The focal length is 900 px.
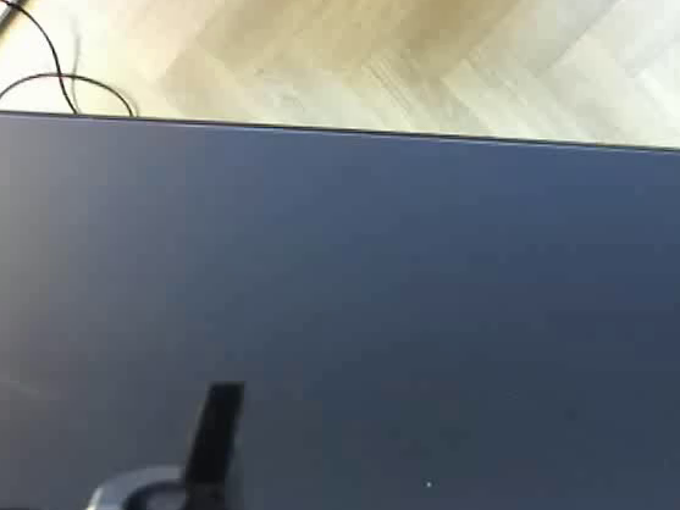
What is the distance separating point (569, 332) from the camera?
0.384m

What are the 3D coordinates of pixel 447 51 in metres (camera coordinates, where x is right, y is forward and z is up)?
(0.157, 1.337, 0.296)

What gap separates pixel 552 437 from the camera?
391 mm

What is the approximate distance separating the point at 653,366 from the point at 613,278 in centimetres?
4.3

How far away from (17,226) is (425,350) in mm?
182

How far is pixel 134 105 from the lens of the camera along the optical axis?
1351 mm

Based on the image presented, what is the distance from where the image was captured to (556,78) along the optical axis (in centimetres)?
134.3

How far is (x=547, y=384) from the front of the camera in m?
0.386

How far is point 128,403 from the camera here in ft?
1.278

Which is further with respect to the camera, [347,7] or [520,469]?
[347,7]

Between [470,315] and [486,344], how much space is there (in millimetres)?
15

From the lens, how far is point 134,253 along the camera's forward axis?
384 millimetres

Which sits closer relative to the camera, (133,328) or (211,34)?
(133,328)

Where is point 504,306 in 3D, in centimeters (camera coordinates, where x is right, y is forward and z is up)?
(7.0, 38.2, -2.2)

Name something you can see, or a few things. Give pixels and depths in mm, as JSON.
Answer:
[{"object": "pale wooden floor", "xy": [518, 20], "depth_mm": 1327}]

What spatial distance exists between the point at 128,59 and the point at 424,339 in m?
1.070

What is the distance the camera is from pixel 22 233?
38.2cm
